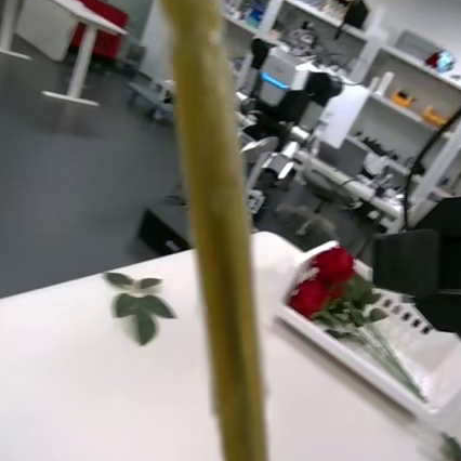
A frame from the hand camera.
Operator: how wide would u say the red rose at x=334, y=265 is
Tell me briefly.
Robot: Looks like 7.3 cm.
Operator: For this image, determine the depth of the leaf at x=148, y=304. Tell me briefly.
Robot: Its depth is about 64.5 cm.
